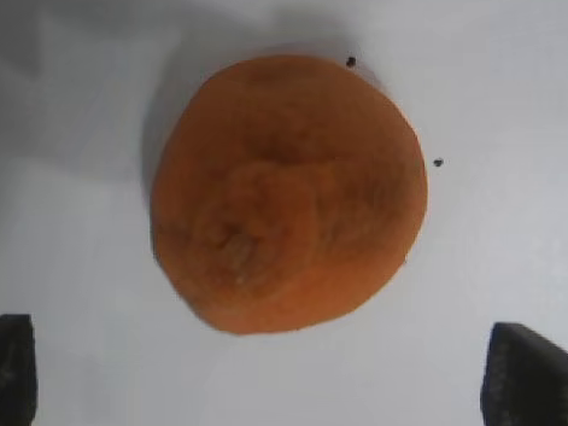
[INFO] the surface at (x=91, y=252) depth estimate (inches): 8
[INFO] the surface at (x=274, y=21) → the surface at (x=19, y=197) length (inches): 4
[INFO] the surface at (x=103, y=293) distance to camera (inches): 8
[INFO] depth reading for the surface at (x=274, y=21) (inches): 7
